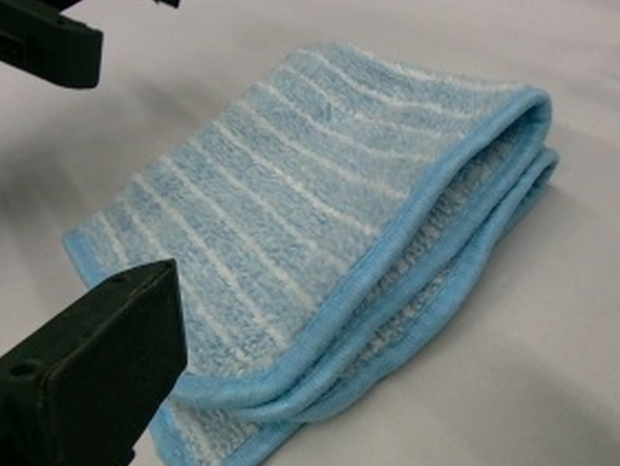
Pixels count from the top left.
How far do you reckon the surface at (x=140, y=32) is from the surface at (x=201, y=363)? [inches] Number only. 13.0
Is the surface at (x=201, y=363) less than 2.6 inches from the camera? No
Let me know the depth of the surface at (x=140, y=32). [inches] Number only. 15.6
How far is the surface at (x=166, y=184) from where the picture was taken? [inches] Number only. 8.3
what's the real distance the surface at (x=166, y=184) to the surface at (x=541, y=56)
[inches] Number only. 7.0
